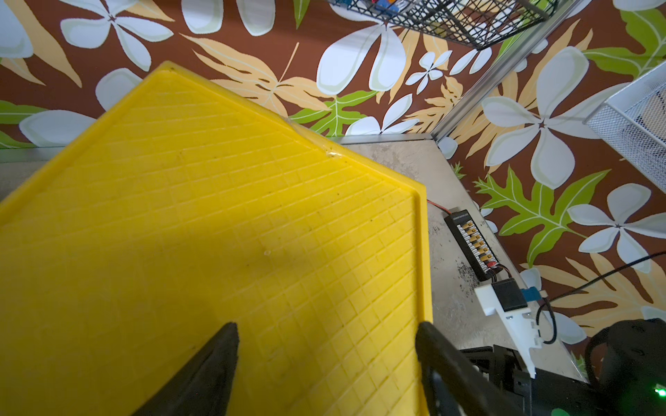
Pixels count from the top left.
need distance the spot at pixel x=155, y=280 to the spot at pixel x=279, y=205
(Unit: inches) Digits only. 2.5
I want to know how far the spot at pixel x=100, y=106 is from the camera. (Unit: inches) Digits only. 11.9
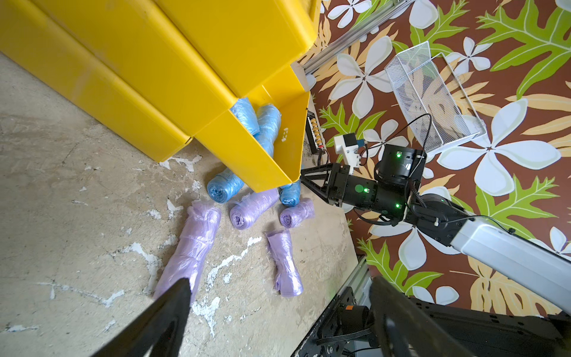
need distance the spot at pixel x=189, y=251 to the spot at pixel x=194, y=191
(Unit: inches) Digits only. 3.2
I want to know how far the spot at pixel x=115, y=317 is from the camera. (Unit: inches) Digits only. 7.1
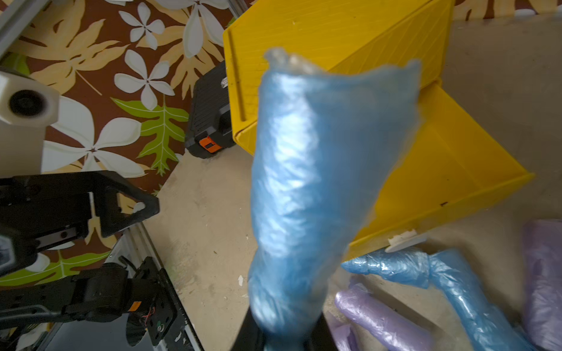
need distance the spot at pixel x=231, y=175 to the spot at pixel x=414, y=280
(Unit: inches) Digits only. 16.2
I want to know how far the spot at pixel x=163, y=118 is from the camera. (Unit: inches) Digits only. 25.6
